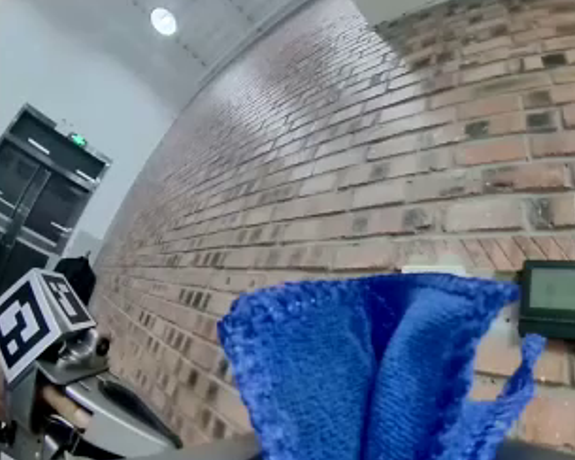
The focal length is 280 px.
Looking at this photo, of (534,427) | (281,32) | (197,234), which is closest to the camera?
(534,427)

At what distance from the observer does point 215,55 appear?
13.595ft

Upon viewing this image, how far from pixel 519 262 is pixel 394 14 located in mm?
1064

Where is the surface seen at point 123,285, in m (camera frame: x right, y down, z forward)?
(-0.972, 0.291, 1.650)

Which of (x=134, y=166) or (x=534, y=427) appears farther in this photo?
(x=134, y=166)

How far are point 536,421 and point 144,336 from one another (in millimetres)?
1159

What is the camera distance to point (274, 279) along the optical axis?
1.905ft

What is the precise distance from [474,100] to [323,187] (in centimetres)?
35.0

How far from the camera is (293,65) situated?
4.563ft

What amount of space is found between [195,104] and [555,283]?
3954 millimetres

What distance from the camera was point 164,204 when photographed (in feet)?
5.691

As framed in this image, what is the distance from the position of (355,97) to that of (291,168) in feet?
0.858

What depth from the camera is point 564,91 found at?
31.0 centimetres

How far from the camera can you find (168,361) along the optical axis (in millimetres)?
771

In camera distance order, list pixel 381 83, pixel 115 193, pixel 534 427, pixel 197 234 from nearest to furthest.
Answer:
1. pixel 534 427
2. pixel 381 83
3. pixel 197 234
4. pixel 115 193

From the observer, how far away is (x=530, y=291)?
22.1cm

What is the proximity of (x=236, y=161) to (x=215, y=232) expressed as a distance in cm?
34.0

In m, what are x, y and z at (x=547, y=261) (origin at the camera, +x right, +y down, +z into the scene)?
(0.275, 0.024, 0.222)

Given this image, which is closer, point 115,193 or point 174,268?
point 174,268

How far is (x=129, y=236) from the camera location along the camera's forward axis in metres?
2.250

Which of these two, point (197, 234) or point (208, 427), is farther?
point (197, 234)

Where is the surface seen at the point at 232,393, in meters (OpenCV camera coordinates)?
(-0.120, 0.305, 0.509)

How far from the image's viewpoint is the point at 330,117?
77.7 cm
